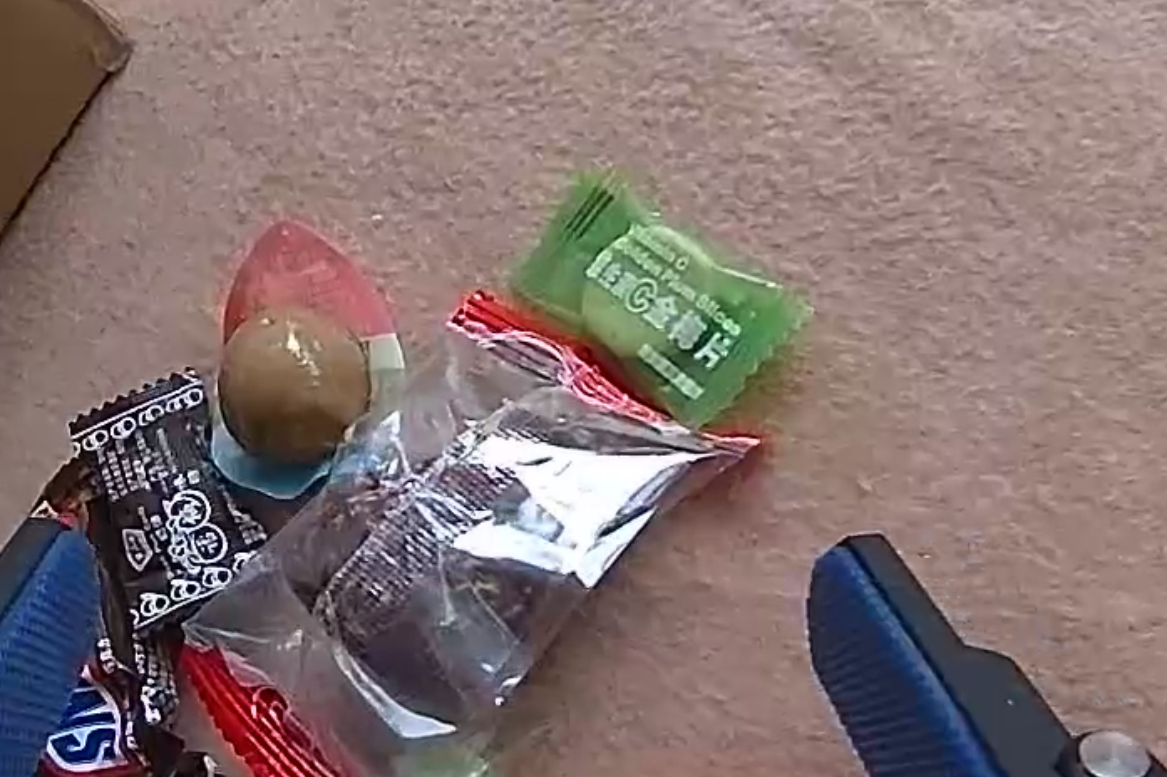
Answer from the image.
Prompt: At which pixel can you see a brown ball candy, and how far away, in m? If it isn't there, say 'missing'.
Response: (290, 380), 0.170m

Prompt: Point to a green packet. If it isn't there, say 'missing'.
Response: (662, 295)

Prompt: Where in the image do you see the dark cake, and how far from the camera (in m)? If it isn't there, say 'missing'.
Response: (452, 545), 0.130m

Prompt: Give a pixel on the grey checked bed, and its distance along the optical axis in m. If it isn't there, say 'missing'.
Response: missing

